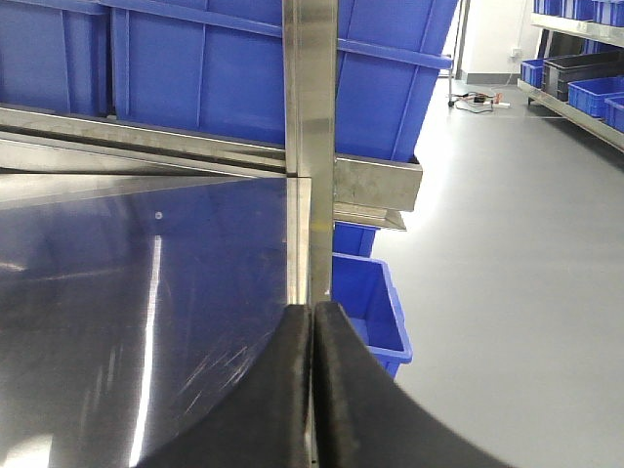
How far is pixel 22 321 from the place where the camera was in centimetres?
36.1

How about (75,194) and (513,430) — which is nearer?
(75,194)

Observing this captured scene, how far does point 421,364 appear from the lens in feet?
4.729

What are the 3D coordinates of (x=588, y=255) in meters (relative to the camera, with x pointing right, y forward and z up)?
(1.141, 2.021, -0.088)

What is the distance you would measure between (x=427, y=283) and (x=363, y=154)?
117.9 centimetres

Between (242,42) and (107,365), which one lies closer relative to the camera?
(107,365)

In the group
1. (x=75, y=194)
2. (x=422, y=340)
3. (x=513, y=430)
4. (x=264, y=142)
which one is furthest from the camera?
(x=422, y=340)

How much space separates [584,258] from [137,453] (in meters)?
2.121

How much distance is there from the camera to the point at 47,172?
66.0 cm

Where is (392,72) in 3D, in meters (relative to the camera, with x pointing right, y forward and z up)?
(0.112, 0.675, 0.227)

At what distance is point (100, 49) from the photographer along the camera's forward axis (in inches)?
26.61

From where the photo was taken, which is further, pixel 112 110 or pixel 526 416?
pixel 526 416

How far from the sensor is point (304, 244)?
1.575 feet

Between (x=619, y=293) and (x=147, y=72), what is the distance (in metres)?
1.796

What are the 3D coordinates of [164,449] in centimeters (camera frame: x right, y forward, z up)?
(-1.8, 6.1, -2.7)

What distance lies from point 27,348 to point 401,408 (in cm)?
33.6

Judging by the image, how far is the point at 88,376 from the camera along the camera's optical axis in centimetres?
31.2

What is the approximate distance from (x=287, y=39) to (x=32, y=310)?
1.294 ft

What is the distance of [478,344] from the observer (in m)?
1.520

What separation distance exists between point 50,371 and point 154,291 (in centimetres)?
10.0

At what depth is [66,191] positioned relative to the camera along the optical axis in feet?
1.952

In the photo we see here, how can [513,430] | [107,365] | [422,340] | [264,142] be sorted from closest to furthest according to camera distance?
[107,365] → [264,142] → [513,430] → [422,340]

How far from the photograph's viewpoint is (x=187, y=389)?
0.993 ft
